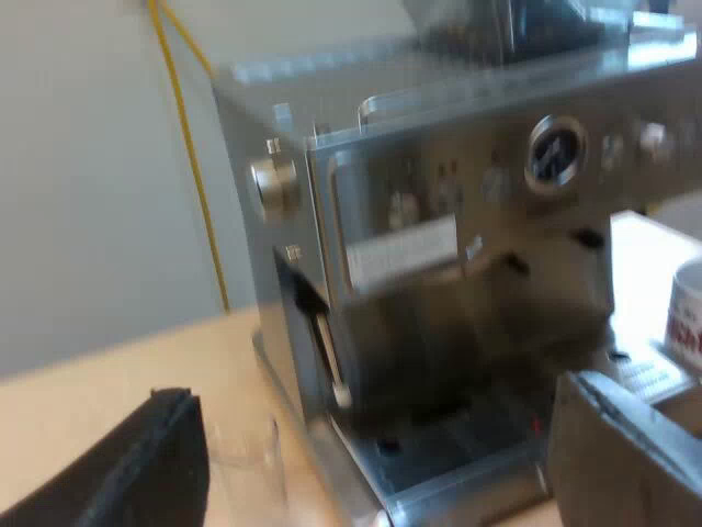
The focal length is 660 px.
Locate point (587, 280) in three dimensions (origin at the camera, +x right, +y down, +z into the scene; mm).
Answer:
(208, 0, 611)

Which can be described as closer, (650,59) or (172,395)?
(172,395)

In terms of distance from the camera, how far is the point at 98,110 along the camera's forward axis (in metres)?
1.001

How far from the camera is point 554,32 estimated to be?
1.445ft

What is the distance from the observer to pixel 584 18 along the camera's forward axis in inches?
17.54

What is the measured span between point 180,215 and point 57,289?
22.6cm

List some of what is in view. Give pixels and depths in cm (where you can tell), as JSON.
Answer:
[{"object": "machine", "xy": [439, 220], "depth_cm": 38.6}, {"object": "clear glass", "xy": [247, 461]}, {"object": "pale wall", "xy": [88, 165], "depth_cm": 102.6}]

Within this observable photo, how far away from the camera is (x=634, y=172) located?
0.433m

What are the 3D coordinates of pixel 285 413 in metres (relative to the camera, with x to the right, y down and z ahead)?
(-0.071, 0.126, 0.632)

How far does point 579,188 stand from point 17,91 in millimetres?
837

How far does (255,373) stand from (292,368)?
18.7 centimetres

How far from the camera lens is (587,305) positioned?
624mm

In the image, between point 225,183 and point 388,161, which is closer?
point 388,161

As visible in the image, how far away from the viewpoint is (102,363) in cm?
76.1

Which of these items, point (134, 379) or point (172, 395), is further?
point (134, 379)

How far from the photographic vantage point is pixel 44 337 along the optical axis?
1.097 m

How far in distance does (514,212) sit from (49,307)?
0.906 metres

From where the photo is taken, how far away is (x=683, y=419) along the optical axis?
53.3cm
